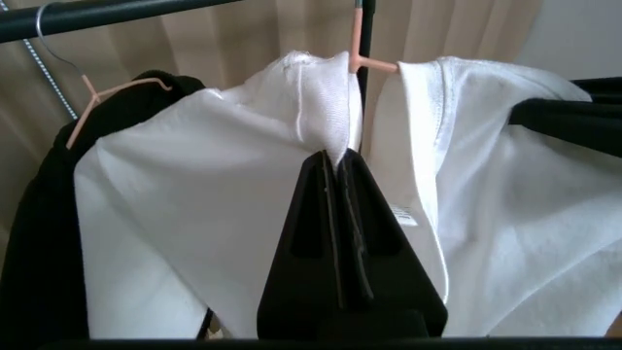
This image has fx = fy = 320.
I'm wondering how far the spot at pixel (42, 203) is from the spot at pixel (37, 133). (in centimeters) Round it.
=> About 35 centimeters.
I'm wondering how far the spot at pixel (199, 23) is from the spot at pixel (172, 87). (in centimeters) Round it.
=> About 19 centimeters.
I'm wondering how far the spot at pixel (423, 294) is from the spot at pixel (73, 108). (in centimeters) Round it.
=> About 64 centimeters.
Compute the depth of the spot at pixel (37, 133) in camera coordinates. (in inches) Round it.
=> 21 inches or so.
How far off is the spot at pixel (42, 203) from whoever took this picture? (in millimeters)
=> Maybe 276 millimeters.
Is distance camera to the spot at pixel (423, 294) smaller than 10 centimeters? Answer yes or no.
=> yes
